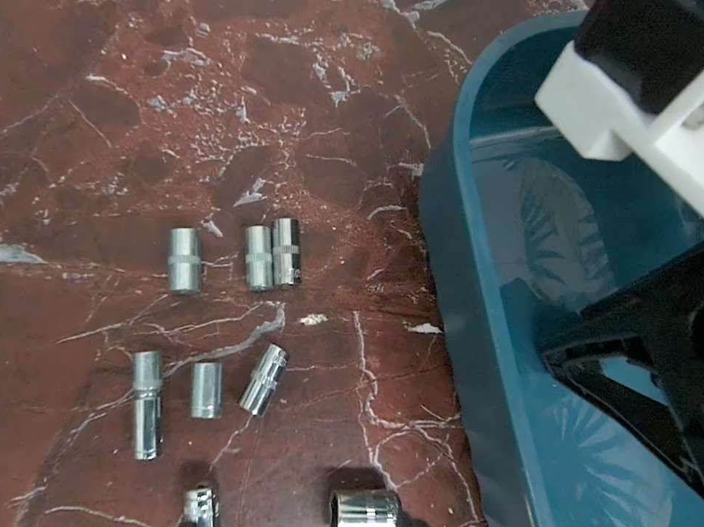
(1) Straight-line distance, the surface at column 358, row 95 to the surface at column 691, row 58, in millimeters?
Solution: Approx. 137 mm.
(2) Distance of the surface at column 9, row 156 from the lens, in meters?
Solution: Approx. 0.188 m.
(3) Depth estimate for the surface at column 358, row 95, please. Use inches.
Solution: Approx. 9.1 in.
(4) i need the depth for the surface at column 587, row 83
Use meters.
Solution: Approx. 0.138 m.
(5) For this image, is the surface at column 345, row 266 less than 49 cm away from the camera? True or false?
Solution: True.
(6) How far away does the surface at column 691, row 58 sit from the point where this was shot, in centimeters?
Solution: Approx. 12.0 cm.
